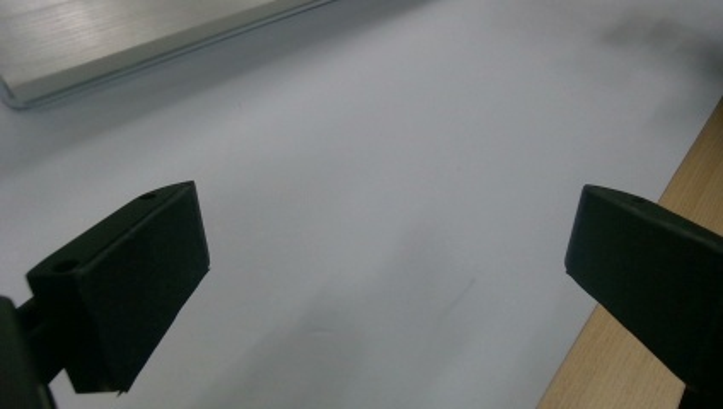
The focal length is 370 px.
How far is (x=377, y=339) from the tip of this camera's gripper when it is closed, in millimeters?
51

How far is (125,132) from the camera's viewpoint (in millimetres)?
186

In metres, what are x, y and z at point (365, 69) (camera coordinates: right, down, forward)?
(0.004, -0.088, 0.242)

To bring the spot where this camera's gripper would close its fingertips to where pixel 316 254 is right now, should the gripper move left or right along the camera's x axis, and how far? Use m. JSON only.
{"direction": "left", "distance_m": 0.029}

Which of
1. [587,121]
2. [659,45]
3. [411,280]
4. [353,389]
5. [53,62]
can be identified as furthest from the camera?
[659,45]

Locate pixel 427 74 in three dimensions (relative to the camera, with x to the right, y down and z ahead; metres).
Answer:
(0.045, -0.087, 0.246)

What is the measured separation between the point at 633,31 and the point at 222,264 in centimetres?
37.9

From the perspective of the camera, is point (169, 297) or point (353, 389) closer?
point (169, 297)

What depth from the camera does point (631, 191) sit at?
0.662ft

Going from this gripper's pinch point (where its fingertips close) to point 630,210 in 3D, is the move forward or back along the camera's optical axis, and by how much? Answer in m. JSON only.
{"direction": "back", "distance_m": 0.052}

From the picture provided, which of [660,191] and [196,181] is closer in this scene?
[196,181]

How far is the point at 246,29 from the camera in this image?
0.249 m

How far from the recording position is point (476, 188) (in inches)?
7.47

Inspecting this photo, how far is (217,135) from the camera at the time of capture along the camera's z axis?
19.2cm

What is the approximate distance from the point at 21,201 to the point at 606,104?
331 millimetres

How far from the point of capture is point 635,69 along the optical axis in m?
0.280

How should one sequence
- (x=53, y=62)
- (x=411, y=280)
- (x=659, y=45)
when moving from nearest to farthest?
(x=411, y=280), (x=53, y=62), (x=659, y=45)

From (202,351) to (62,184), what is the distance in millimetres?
104

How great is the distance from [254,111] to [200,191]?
0.199 ft

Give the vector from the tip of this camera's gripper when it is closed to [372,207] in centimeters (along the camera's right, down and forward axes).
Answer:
(-0.5, -0.5, 6.3)

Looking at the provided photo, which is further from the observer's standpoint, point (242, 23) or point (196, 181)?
point (242, 23)

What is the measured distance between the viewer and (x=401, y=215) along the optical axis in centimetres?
17.4

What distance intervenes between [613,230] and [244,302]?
0.398 ft

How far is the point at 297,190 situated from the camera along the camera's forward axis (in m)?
0.176

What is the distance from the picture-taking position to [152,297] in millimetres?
69

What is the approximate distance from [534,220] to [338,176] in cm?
9.9

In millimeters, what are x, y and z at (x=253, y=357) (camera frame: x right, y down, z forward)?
(-37, 54, 129)
